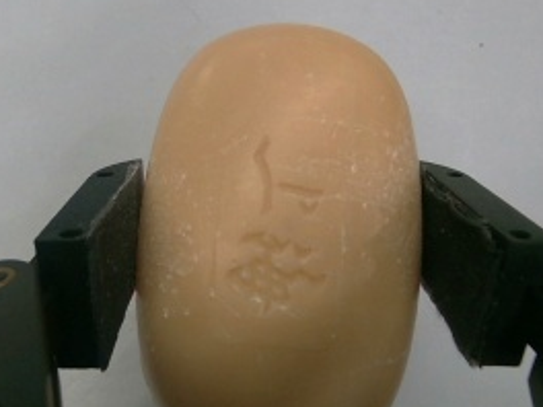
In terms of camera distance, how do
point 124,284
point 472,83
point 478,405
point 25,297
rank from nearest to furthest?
point 25,297 → point 124,284 → point 478,405 → point 472,83

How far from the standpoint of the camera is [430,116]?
16.4 cm

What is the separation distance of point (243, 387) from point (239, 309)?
0.047 feet

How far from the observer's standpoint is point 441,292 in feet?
0.306

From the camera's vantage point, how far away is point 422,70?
0.168 metres

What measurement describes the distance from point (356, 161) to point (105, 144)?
0.101 m

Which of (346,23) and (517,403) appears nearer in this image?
(517,403)

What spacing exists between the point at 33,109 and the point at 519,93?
0.177 metres

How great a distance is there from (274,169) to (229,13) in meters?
0.108

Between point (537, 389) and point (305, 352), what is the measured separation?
0.038m

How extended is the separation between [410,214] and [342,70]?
34mm

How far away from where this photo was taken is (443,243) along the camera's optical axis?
9.3 cm

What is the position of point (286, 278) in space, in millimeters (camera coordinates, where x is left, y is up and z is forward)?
(-3, -14, 81)

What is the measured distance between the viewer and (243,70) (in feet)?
0.308

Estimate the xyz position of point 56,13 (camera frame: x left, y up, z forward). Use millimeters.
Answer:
(83, 73, 166)

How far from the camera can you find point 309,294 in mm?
81

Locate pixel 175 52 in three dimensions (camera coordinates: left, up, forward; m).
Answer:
(0.036, 0.057, 0.164)

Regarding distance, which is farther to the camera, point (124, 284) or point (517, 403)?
point (517, 403)

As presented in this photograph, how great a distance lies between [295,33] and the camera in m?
0.101

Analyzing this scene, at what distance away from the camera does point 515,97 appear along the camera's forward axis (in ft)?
0.548

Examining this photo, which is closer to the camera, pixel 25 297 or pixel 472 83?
pixel 25 297

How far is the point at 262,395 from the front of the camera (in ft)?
0.265

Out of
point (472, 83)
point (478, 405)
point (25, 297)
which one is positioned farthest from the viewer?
point (472, 83)
